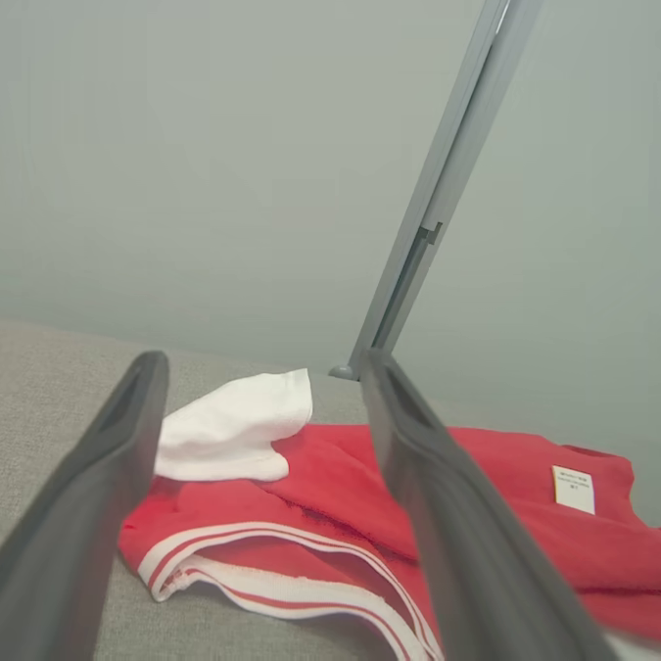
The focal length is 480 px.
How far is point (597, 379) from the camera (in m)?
0.860
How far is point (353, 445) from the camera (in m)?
0.340
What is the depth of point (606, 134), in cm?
67.0
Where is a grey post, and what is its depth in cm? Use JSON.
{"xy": [513, 8], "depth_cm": 59.5}
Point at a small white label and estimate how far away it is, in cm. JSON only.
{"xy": [574, 483], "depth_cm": 31.9}
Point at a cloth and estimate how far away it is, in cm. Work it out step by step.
Location: (217, 434)
Endpoints: (233, 381), (233, 478)
Size in pixels = 478 - 381 = 97 px
True size ≈ 5.9 cm
Depth = focal length × true size / size in pixels = 480 × 5.9 / 97 = 29.2 cm
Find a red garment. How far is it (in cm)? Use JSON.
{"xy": [300, 542], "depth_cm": 25.5}
